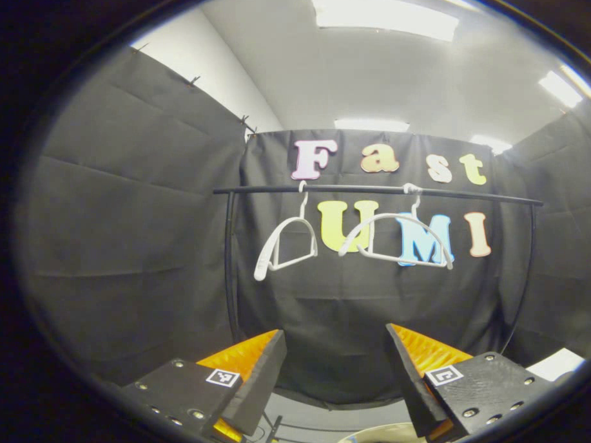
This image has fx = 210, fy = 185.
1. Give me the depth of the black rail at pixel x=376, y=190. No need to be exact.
16 inches
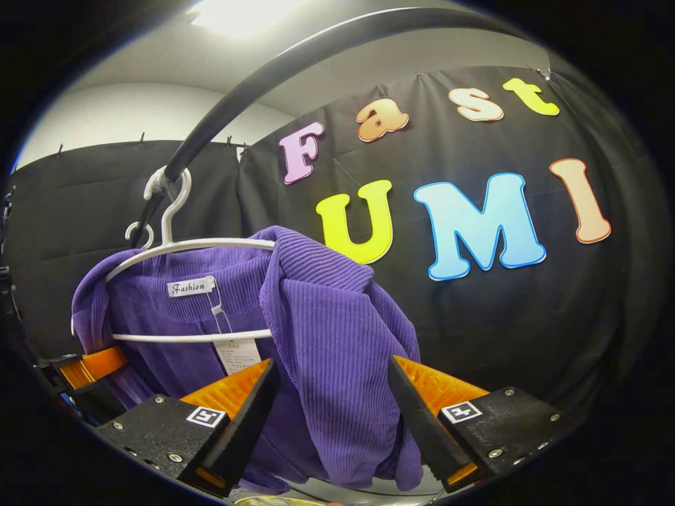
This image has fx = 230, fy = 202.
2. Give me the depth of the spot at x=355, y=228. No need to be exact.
30 inches
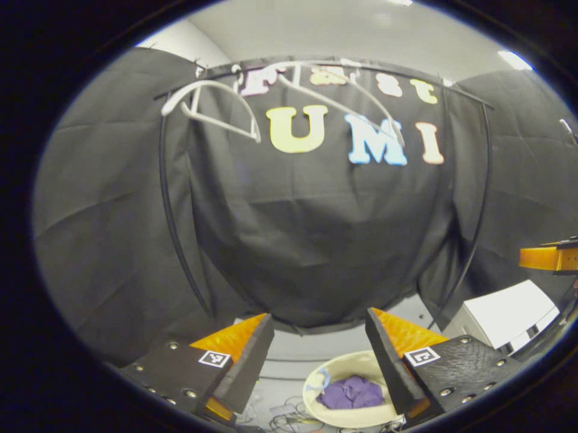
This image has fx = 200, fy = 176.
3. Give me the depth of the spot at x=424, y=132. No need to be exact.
33 inches
